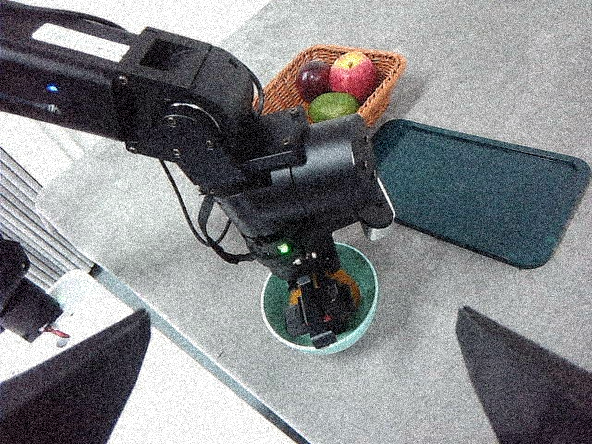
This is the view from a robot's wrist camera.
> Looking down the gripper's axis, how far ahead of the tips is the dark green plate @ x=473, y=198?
~36.0 cm
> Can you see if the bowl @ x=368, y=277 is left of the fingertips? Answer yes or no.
no
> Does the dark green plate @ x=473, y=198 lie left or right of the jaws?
right
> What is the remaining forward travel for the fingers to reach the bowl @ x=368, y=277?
~26.3 cm
